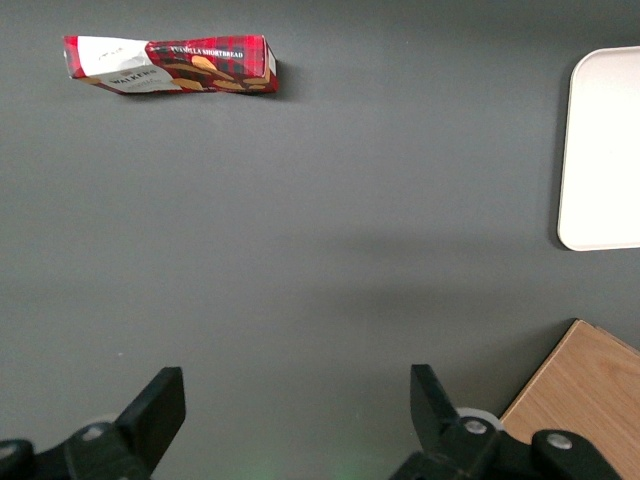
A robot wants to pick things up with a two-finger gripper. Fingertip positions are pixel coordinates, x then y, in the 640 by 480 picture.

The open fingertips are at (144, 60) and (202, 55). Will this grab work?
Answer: No

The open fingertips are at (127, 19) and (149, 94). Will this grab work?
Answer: Yes

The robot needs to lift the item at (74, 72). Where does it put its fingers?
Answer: [[195, 92], [196, 21]]

